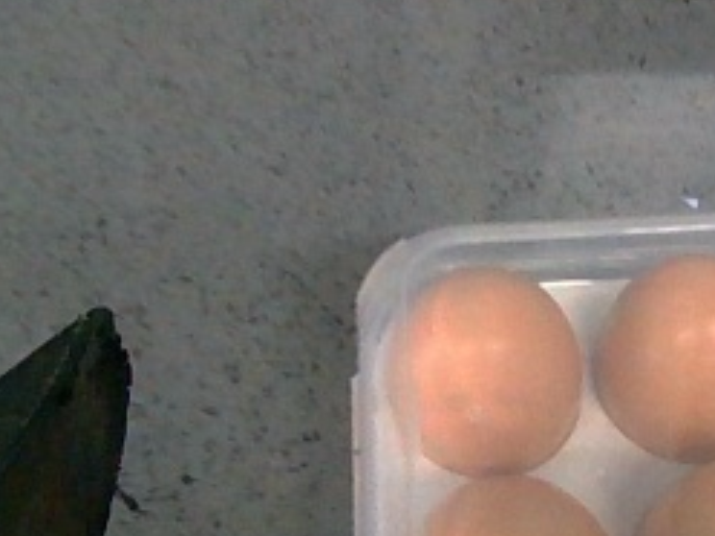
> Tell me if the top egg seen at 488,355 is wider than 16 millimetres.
yep
